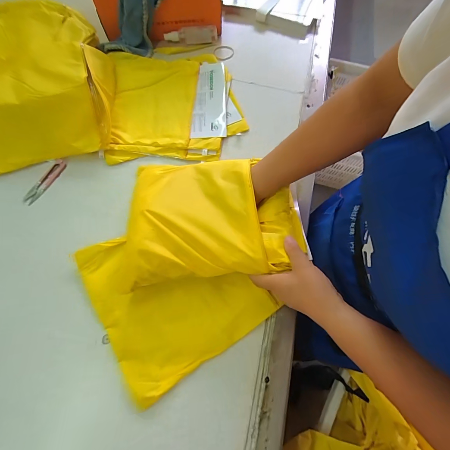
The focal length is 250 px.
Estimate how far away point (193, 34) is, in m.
0.648
